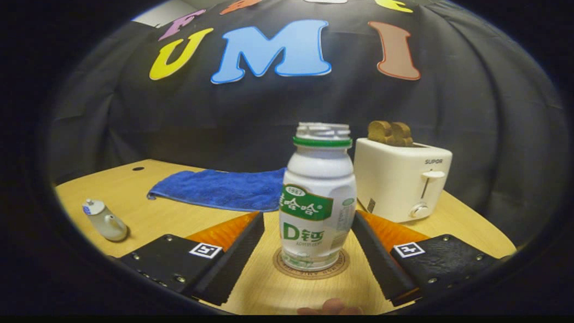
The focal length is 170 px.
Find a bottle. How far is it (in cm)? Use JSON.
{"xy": [319, 192], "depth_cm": 10.7}
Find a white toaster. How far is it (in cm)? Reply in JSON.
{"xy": [399, 171], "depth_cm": 21.5}
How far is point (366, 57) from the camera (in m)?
0.32
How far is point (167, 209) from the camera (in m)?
0.24
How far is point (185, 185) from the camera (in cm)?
31.7
